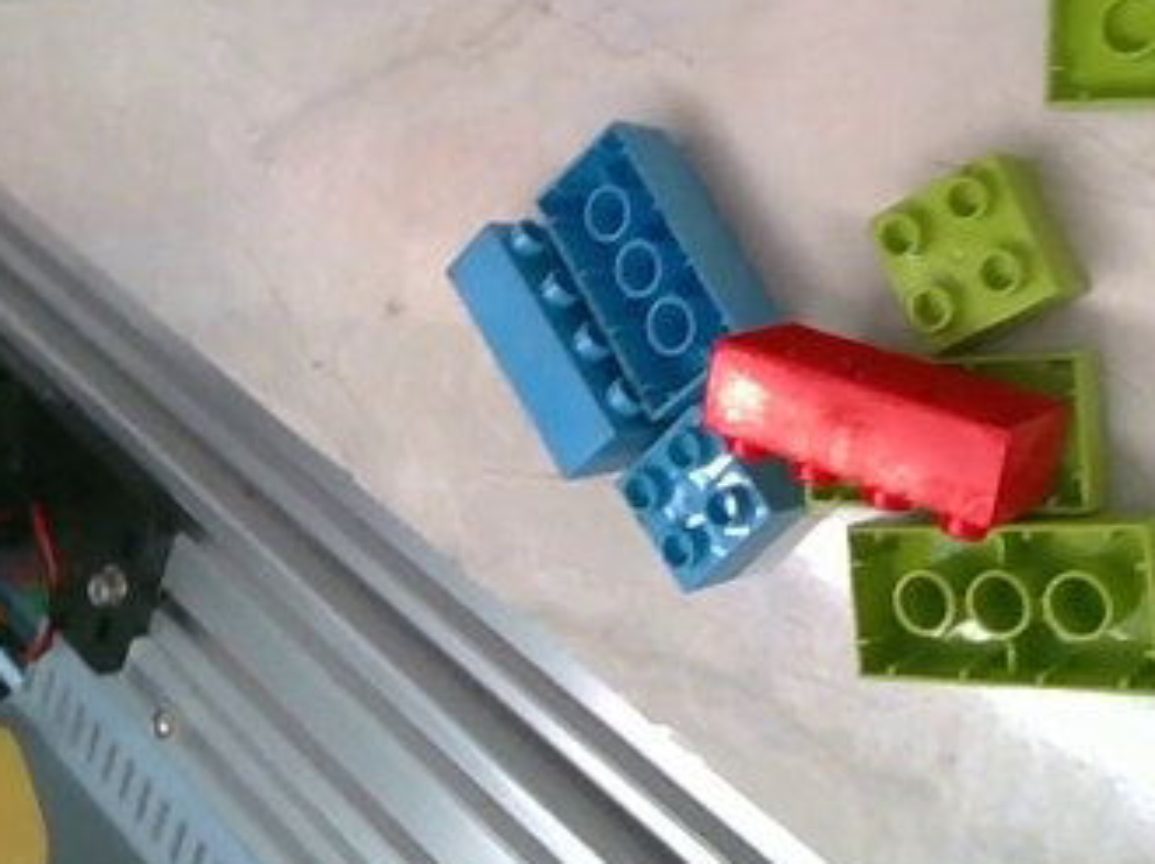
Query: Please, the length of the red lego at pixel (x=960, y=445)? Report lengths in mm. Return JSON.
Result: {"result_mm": 70}
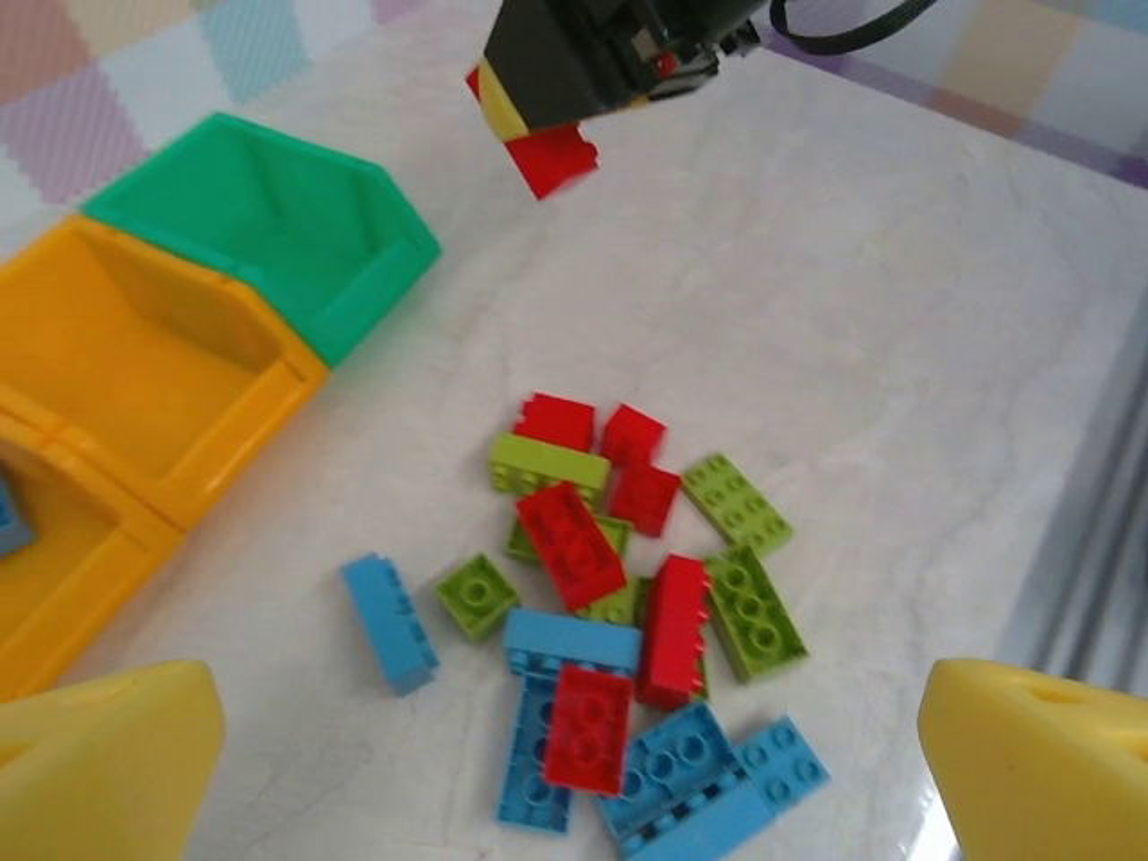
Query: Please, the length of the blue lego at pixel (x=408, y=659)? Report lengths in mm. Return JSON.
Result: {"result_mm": 68}
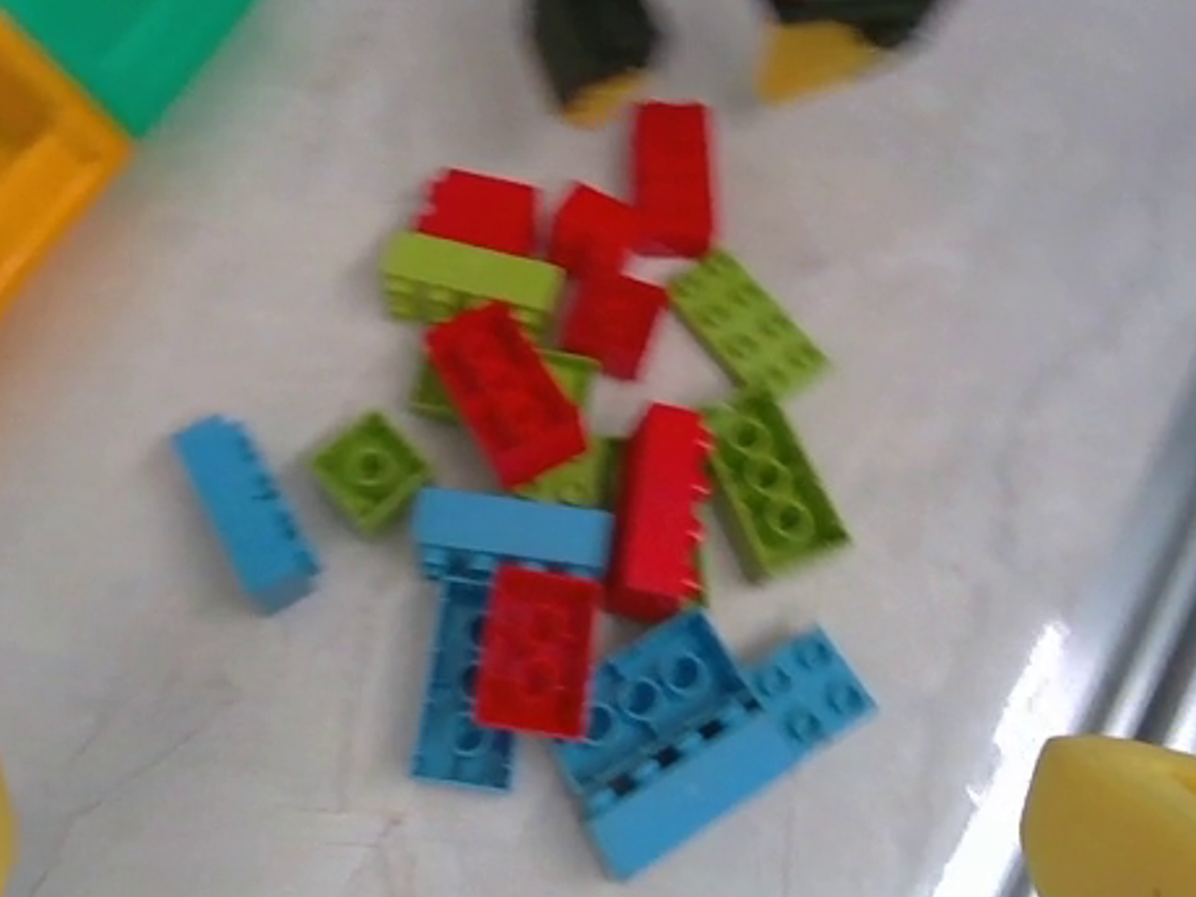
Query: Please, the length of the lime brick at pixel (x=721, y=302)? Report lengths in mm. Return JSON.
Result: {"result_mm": 61}
